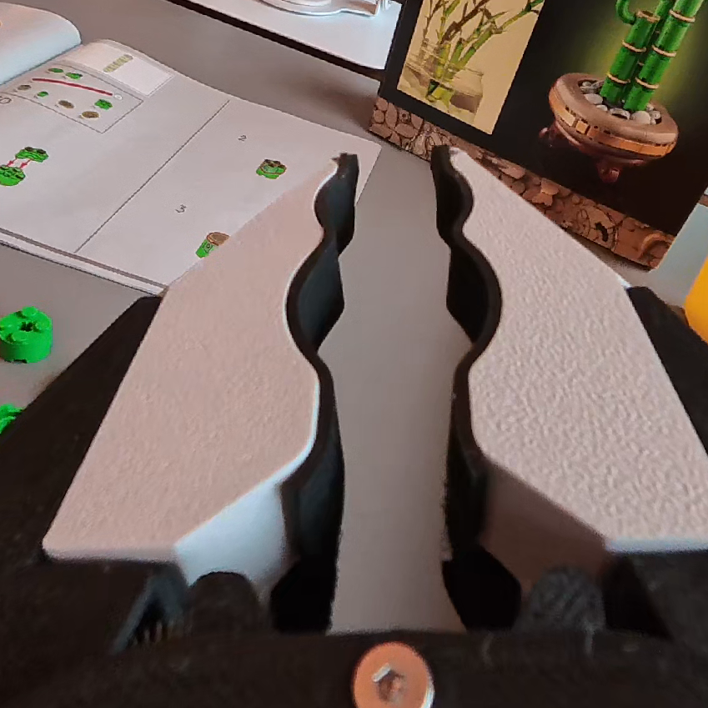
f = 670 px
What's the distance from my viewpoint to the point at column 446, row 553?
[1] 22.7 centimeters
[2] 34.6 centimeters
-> 1
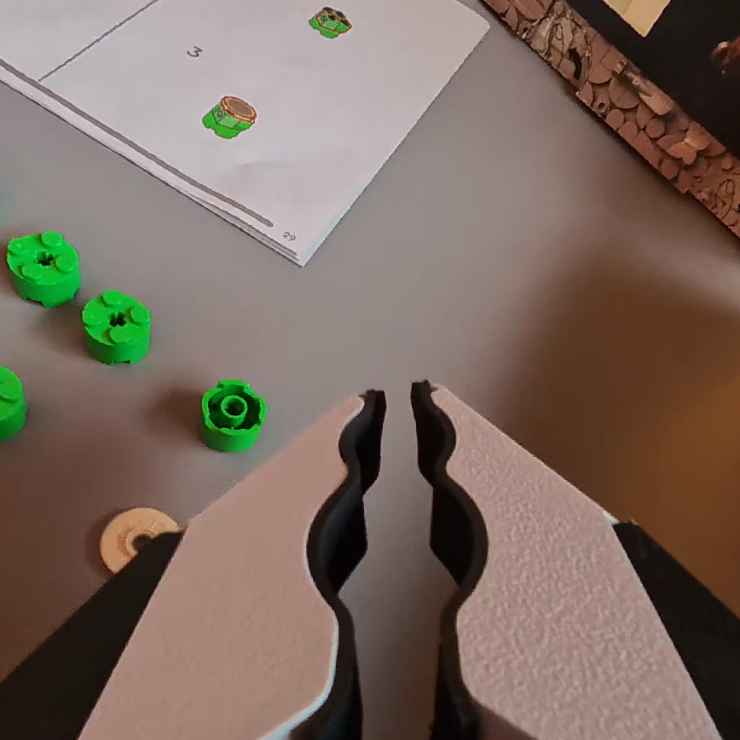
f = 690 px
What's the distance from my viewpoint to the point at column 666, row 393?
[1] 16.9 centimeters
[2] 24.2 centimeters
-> 2
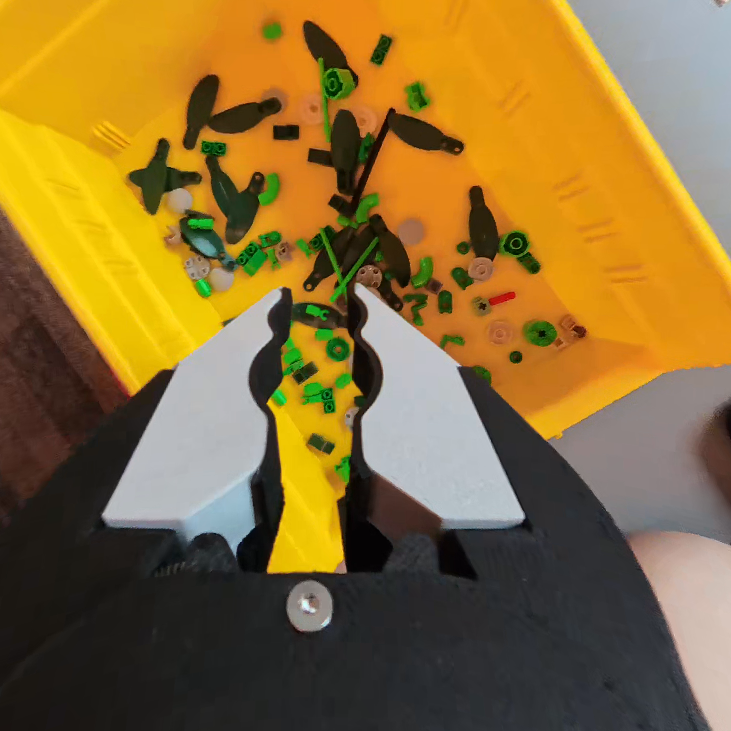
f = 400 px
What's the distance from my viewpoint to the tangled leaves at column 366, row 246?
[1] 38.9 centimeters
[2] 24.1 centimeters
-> 2
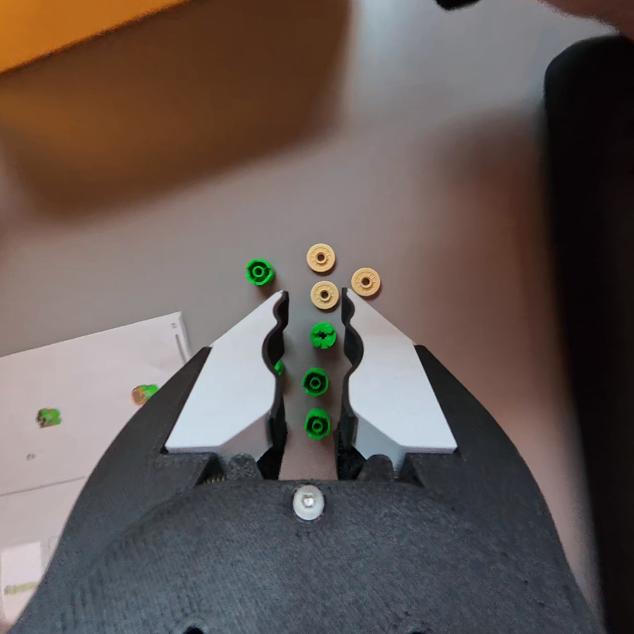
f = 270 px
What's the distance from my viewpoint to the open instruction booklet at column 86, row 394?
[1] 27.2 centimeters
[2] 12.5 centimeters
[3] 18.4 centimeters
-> 3
